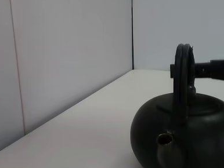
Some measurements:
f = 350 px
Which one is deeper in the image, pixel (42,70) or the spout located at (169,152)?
It's pixel (42,70).
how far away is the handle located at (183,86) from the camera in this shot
Its depth is about 37.9 centimetres.
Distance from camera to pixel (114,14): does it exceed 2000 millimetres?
No.
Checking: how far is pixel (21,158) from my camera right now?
Around 49.4 centimetres.
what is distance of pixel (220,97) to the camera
It's 70.1 centimetres away.
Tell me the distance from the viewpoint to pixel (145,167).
Pixel (145,167) sits about 42.3 centimetres away.
